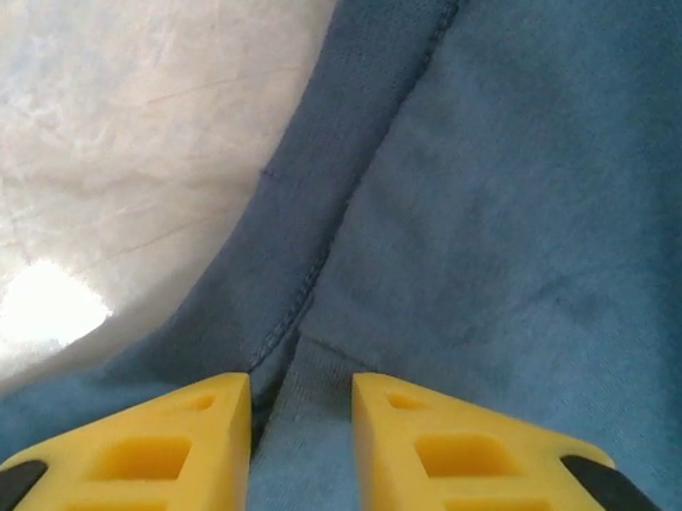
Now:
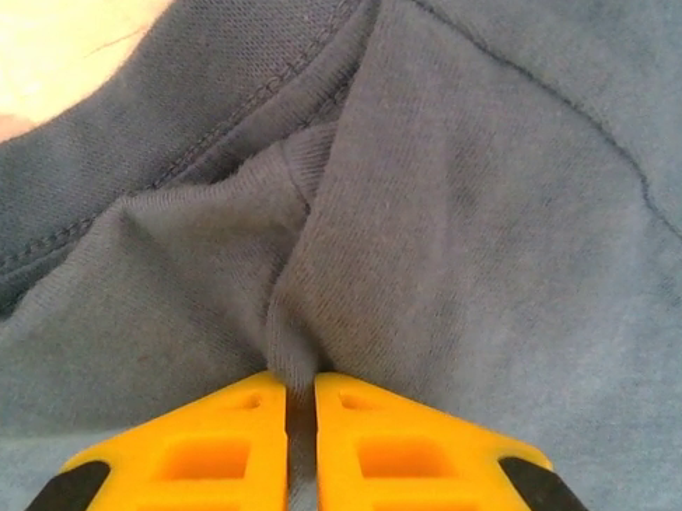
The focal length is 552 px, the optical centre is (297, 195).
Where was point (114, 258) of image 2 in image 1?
hidden
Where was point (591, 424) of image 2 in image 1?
out of view
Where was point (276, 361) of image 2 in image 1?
moved
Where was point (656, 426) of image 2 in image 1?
out of view
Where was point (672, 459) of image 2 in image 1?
out of view
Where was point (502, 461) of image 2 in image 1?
on the gripper
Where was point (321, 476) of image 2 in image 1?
on the gripper
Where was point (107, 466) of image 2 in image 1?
on the gripper
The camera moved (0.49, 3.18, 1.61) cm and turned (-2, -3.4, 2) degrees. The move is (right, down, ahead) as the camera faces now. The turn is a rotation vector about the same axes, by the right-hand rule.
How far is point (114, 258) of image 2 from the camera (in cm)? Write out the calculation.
Match in image 1: hidden, so can't triangulate
Estimated depth ≈ 8.8 cm
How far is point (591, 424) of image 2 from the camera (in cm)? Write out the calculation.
Match in image 1: out of view, so can't triangulate
Estimated depth ≈ 10.6 cm
